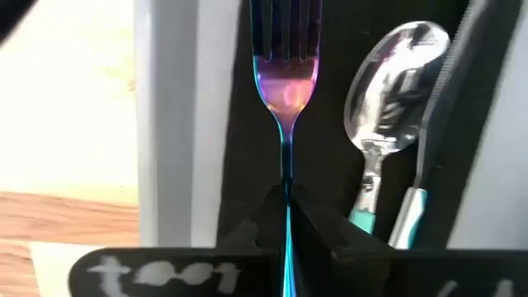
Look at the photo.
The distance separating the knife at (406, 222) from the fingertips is 2.6 in.
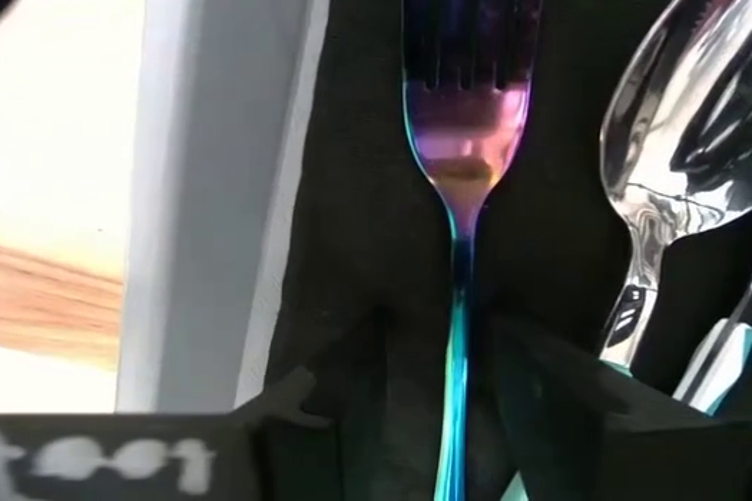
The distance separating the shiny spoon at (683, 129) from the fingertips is 2.6 in.
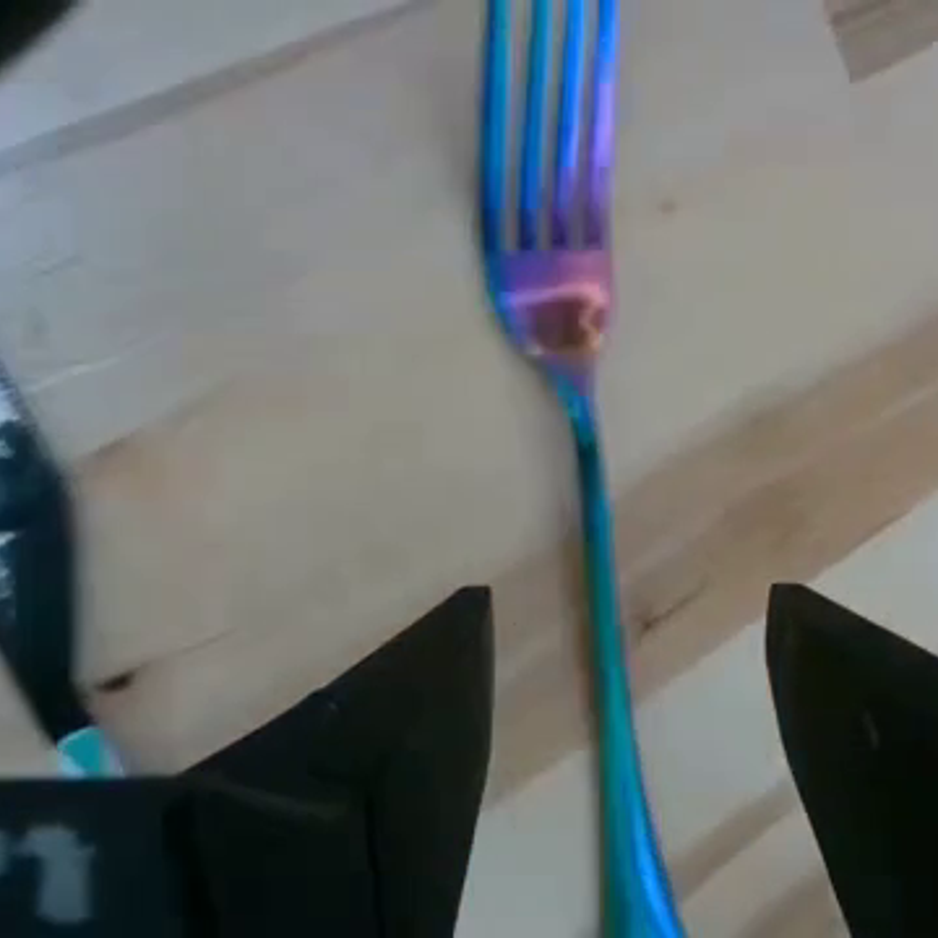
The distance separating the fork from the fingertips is 2.6 in.
